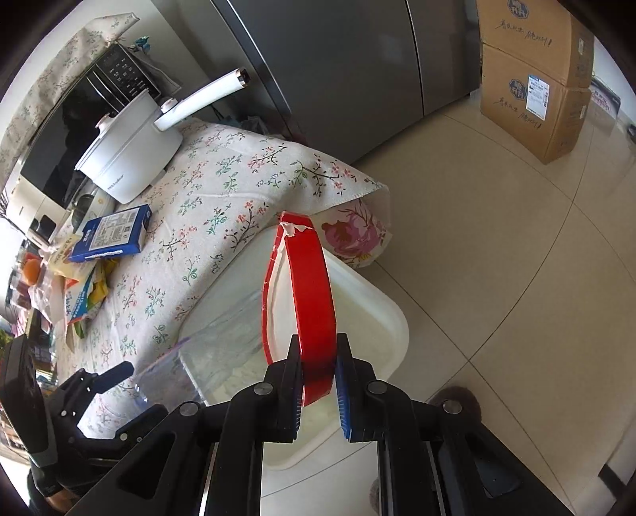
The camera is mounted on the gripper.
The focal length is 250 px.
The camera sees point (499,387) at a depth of 34.9 centimeters.
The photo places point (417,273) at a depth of 48.4 centimeters.
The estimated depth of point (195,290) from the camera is 24.7 centimeters.
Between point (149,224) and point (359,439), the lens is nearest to point (359,439).
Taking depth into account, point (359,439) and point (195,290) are 23.9 centimeters apart.
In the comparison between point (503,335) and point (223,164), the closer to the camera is point (223,164).
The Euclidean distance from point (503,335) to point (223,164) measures 59.3 centimeters.
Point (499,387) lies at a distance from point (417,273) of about 30.3 centimeters.
